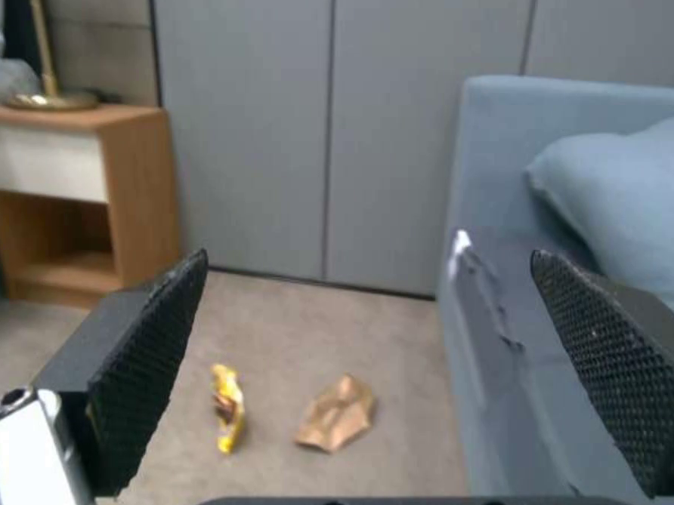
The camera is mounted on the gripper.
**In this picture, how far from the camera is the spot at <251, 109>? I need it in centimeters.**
119.6

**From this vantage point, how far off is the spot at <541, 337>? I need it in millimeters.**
483

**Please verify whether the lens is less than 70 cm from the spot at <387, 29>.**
No

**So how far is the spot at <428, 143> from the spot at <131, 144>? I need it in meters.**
0.882

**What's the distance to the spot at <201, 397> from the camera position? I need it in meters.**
0.848

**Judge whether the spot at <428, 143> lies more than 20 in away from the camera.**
Yes

